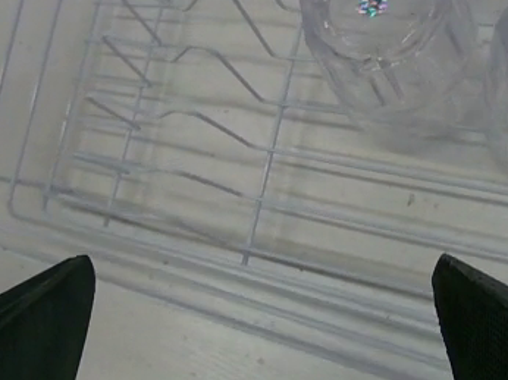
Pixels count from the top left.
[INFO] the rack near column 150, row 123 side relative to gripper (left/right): Left.
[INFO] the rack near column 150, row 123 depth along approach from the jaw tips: 9 in.
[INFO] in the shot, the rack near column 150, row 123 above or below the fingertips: Above.
